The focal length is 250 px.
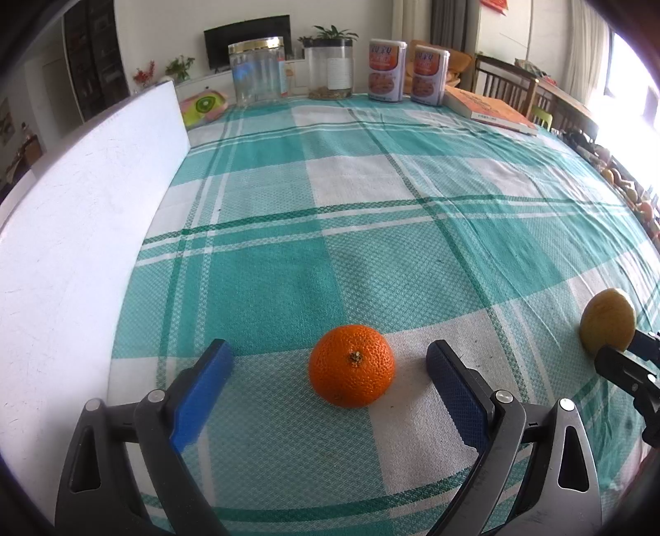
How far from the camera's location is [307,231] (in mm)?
160

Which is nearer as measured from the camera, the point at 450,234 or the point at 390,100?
the point at 450,234

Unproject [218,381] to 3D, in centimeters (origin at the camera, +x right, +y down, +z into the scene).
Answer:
(-4.5, 4.5, 9.2)

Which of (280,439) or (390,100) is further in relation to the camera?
(390,100)

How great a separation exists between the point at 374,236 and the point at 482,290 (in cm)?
7.4

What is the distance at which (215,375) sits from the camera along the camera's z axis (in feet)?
0.295

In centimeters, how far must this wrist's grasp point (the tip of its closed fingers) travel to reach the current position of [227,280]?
6.5

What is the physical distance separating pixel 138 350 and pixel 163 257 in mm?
68

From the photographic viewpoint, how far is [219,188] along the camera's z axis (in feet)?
0.645

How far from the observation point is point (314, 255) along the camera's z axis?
0.147m

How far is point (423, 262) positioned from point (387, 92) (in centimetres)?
35.9

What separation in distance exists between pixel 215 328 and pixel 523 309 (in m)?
0.176

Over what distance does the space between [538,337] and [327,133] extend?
27.6 centimetres

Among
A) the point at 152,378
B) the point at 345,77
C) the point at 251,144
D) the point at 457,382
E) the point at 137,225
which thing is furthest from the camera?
the point at 345,77

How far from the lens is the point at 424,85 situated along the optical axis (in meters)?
0.336

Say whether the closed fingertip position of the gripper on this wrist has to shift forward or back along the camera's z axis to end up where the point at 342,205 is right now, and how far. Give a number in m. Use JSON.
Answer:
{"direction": "forward", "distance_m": 0.044}

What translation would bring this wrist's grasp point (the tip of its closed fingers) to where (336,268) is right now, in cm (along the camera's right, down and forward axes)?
(0.6, -3.8, 1.1)

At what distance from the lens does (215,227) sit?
165mm

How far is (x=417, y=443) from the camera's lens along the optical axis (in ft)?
0.277

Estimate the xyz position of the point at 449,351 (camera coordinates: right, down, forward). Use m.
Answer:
(0.050, 0.031, 0.091)

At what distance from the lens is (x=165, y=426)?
5.4 cm

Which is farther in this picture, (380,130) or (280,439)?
(380,130)

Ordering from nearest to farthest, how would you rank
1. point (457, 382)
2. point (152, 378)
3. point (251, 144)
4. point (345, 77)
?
point (457, 382) < point (152, 378) < point (251, 144) < point (345, 77)

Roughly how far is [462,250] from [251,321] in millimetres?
134

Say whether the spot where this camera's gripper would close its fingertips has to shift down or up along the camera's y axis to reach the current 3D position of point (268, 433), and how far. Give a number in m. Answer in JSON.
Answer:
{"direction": "down", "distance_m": 0.032}

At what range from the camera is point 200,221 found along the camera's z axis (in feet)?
0.560

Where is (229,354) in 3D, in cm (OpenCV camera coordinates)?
(-4.5, 3.7, 10.6)
